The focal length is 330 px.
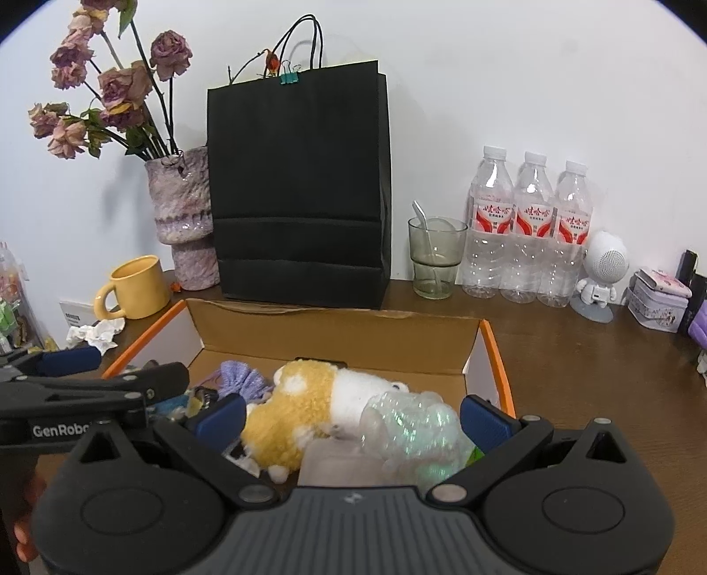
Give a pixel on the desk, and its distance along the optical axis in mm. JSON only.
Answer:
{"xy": [575, 354], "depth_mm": 355}

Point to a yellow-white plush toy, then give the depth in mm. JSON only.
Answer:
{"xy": [309, 394], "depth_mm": 245}

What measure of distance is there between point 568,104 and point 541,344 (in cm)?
36.3

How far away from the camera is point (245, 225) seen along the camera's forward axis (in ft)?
1.437

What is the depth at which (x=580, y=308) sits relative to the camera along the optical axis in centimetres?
43.8

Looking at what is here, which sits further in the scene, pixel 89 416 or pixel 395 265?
pixel 395 265

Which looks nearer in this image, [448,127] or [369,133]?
[369,133]

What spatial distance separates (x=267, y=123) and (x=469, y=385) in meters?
0.396

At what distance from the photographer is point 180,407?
21.7 centimetres

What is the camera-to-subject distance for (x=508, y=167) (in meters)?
0.413

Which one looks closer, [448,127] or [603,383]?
[603,383]

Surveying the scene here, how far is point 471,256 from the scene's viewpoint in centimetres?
45.6

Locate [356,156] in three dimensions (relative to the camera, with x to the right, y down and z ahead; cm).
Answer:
(0.2, -19.0, 35.5)

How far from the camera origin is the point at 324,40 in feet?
1.206

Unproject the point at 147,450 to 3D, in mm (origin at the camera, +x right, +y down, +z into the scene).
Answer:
(-57, 36, 72)

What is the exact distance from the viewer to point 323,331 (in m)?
0.334

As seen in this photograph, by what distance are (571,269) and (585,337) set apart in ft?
0.354

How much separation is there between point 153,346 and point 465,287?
43.6 centimetres

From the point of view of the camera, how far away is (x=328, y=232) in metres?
0.416
